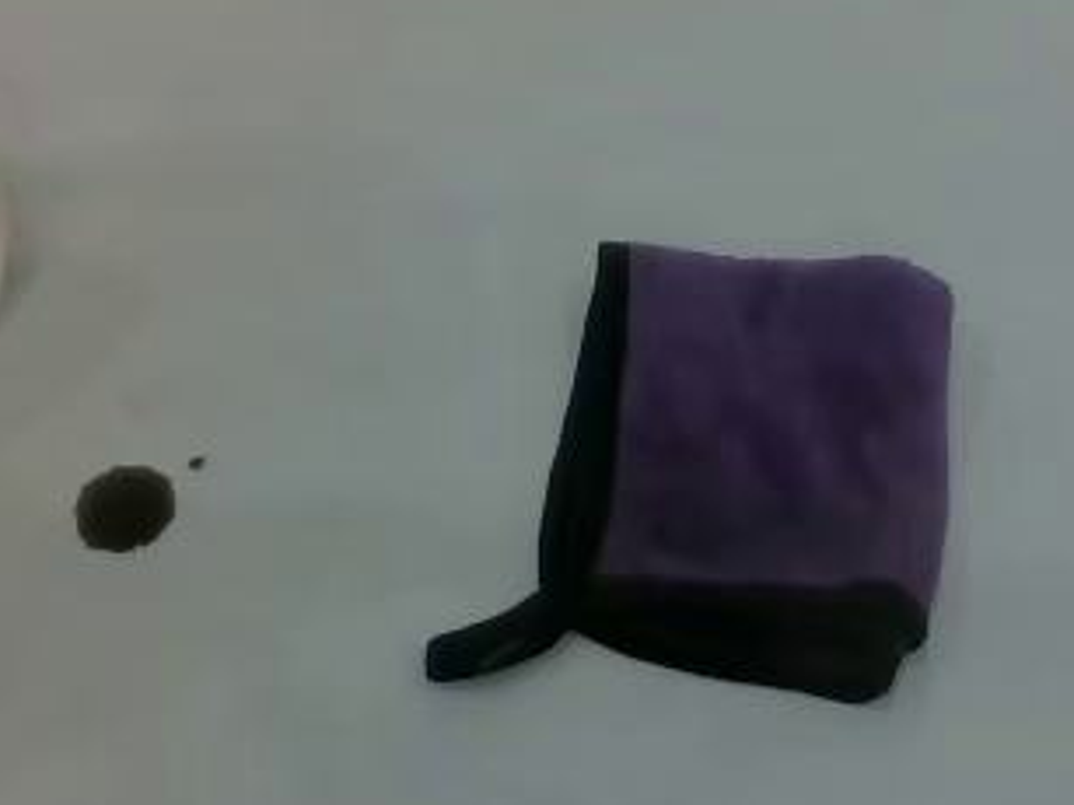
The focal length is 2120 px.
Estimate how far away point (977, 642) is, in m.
0.546
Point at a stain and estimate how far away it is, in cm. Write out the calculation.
Position in the image: (127, 505)
Endpoints: (75, 509), (173, 509)
Size in pixels = 173 − 75 = 98 px
Physical size ≈ 2.6 cm
Distance from the camera = focal length × physical size ÷ size in pixels = 2120 × 2.6 ÷ 98 = 56.2 cm
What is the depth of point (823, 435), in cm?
55.5
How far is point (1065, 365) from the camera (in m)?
0.589
